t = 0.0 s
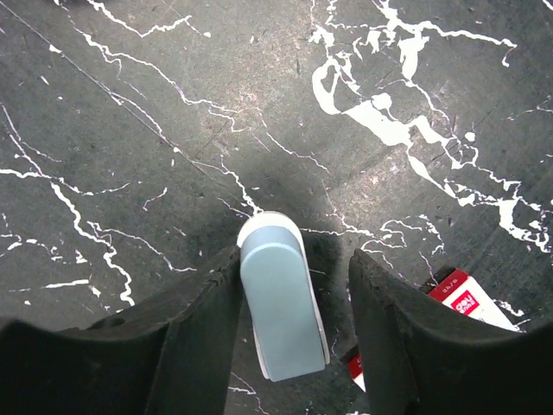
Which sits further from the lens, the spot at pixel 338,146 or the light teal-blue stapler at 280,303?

The spot at pixel 338,146

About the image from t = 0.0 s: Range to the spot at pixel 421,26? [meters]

About 0.154 metres

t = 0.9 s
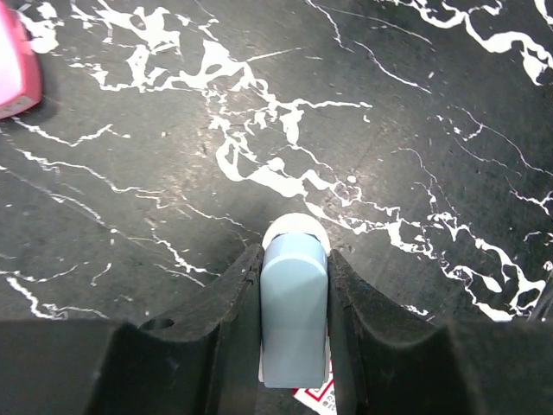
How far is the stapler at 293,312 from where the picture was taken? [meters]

About 0.118 metres

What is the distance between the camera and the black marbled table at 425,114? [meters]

About 0.215 metres

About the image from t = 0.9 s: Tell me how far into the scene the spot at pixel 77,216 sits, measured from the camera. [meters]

About 0.189 metres

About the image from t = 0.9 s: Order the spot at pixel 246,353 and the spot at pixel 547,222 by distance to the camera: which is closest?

The spot at pixel 246,353

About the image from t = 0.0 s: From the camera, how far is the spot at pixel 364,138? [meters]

About 0.159 metres

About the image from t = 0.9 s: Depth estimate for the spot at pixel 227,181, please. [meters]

About 0.199 metres

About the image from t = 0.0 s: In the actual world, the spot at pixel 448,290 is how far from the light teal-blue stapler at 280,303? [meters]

About 0.081 metres

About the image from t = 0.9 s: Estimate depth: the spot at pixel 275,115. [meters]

About 0.203 metres

